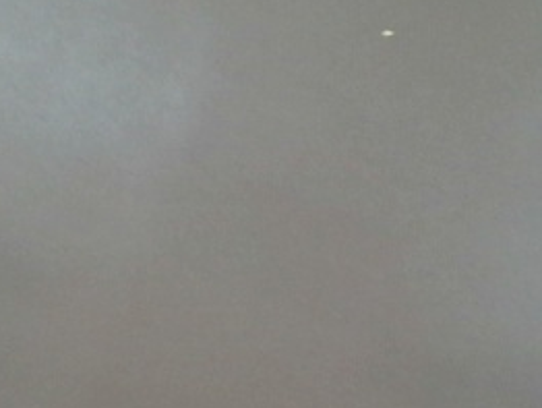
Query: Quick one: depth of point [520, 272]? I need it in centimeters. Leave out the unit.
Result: 52.4
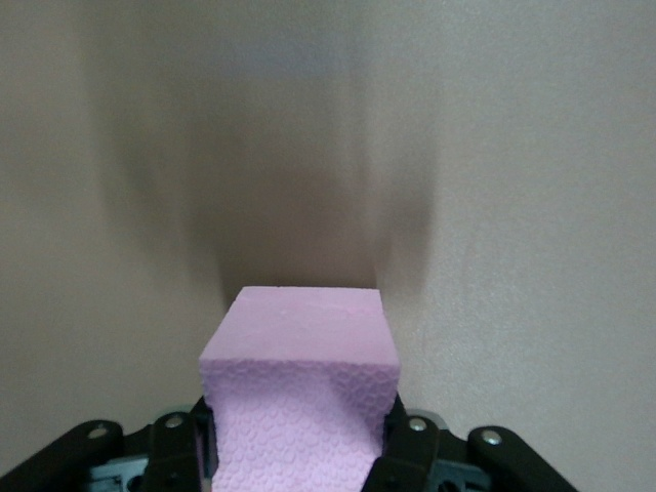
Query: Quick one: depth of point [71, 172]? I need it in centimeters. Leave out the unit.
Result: 18.0
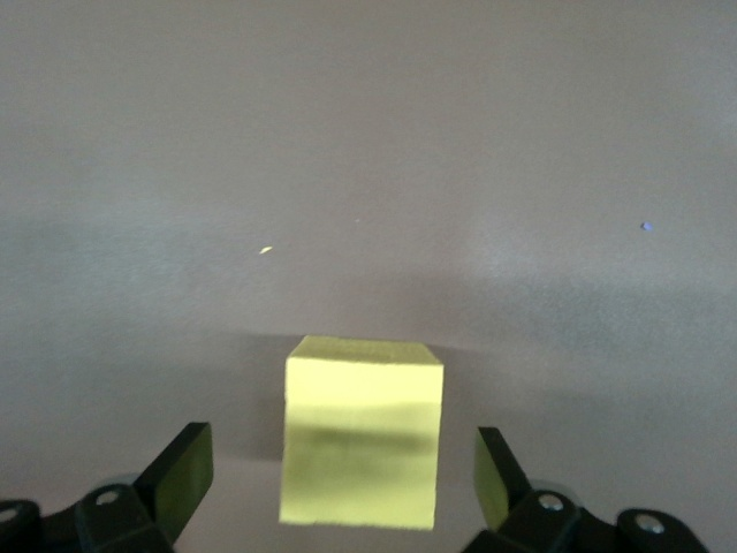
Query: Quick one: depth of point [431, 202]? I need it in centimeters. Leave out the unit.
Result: 22.9
